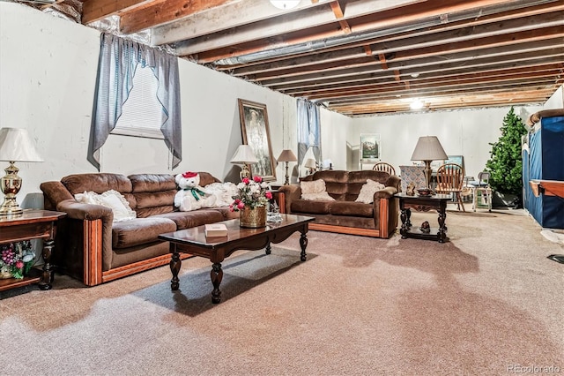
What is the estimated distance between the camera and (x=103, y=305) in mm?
2473

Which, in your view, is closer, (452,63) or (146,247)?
(146,247)

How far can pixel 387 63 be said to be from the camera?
5473mm

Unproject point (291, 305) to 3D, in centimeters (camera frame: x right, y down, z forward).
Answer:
(7, 85, 246)

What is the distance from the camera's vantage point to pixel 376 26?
3.89 m

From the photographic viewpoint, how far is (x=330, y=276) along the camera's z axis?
3.11 metres

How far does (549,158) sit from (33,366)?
6.65m

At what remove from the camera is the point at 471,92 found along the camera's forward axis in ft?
24.2

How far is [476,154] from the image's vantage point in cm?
929

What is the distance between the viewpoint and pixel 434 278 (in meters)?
3.06

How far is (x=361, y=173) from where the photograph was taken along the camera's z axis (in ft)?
18.6

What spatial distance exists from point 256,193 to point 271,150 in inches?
148

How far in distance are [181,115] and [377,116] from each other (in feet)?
23.7

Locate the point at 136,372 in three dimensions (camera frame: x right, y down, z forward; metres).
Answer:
(-0.70, 0.89, 1.65)

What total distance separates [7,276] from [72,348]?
53.9 inches

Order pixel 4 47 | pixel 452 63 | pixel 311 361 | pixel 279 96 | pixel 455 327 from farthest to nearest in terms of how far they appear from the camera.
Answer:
pixel 279 96 > pixel 452 63 > pixel 4 47 > pixel 455 327 > pixel 311 361

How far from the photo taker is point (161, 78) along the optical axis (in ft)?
14.9

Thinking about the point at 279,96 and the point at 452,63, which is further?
the point at 279,96

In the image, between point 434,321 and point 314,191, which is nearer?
point 434,321

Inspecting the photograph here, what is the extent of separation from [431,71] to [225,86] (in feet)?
11.1

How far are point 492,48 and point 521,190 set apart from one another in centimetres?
474

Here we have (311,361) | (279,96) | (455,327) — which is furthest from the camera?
(279,96)

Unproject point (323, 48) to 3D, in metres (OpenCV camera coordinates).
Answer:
(0.55, -1.83, 4.47)
